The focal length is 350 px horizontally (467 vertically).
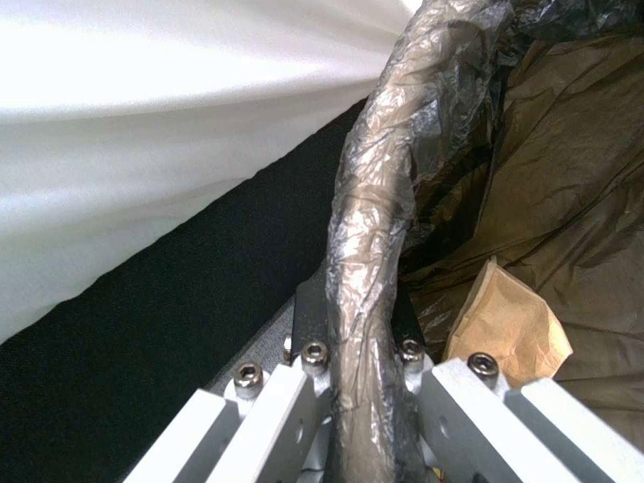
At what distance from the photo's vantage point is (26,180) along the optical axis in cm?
26.5

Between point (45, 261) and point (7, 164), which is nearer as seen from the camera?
point (7, 164)

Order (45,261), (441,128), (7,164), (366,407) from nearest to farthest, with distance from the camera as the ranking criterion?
(366,407) < (441,128) < (7,164) < (45,261)

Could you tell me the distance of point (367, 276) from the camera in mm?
99

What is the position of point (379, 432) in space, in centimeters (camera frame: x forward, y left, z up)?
(8.6, -1.4, -3.6)

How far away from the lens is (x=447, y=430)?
0.272 ft

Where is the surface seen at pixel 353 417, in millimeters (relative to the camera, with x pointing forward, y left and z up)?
(89, -8, -34)

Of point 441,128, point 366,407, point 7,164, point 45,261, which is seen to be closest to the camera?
point 366,407

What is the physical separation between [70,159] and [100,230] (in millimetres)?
72

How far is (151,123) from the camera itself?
32.2cm

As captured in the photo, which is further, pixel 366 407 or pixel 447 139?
pixel 447 139

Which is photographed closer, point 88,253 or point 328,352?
point 328,352

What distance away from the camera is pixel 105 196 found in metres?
0.326

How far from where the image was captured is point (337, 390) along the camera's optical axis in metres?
0.092

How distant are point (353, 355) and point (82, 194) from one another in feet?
1.034

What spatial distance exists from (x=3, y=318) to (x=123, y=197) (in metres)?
0.129

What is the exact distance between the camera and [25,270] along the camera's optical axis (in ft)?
0.983

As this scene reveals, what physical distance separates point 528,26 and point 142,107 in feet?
0.979

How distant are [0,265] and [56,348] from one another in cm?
7.2

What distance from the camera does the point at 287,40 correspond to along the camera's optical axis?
0.346 m

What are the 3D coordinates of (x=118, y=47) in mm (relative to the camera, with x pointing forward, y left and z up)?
(275, 164, 118)

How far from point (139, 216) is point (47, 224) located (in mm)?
83

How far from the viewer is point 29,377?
11.88 inches
